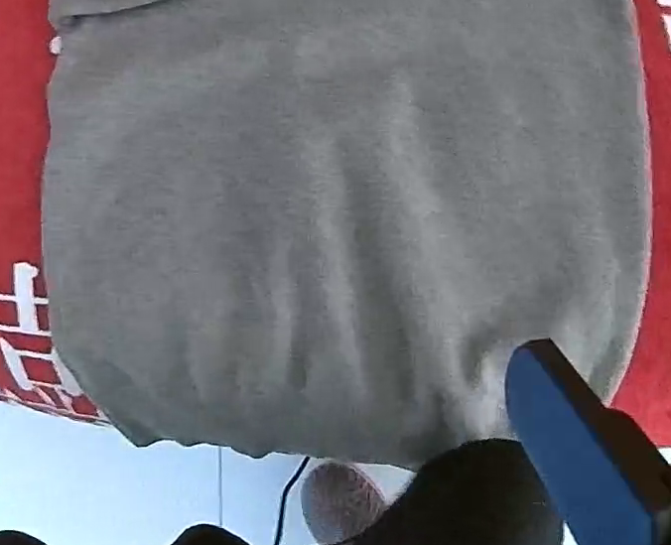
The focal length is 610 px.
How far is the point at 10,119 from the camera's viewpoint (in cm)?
45.5

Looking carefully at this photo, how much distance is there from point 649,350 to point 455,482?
13.6cm

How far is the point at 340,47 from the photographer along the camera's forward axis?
1.186 feet

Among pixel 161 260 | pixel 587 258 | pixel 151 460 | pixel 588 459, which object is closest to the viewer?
pixel 588 459

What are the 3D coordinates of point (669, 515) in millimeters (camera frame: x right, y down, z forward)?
(50, 37, 76)

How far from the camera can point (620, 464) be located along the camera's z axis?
0.087 meters

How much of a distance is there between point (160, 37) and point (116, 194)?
0.118 m

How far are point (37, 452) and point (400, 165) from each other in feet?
3.187

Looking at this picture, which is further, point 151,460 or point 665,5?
point 151,460

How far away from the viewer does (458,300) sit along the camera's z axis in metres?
0.336

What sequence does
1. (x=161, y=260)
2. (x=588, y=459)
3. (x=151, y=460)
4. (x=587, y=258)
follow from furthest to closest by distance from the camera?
(x=151, y=460), (x=161, y=260), (x=587, y=258), (x=588, y=459)

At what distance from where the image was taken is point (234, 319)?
1.229ft

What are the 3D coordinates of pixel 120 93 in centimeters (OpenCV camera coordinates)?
(-15.3, -12.6, 40.4)

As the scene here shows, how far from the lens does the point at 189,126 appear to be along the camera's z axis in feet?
1.265

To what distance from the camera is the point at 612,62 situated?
12.54 inches

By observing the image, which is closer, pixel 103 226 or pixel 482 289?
pixel 482 289

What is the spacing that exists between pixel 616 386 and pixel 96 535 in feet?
3.129

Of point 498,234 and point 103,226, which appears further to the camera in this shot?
point 103,226

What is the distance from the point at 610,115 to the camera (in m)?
0.318

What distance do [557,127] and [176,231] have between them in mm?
244

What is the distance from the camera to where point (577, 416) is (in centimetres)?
9.8

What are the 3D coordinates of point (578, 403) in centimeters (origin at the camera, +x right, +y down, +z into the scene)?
(4.3, 2.4, 10.1)
